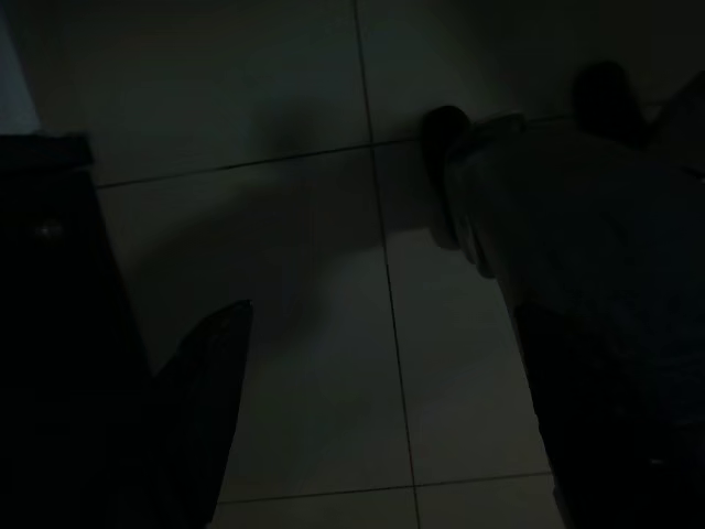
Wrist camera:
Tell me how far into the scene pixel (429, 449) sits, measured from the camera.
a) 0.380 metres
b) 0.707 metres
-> b
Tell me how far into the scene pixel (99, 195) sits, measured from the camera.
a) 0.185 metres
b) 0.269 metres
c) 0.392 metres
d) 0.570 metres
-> d
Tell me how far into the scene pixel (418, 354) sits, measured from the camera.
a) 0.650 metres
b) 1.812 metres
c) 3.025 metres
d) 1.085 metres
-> a
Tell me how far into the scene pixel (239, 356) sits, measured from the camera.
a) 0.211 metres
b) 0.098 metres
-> b
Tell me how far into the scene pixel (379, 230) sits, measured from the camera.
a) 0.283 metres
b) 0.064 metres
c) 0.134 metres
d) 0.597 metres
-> d
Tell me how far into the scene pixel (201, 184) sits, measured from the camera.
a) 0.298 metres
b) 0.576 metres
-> b
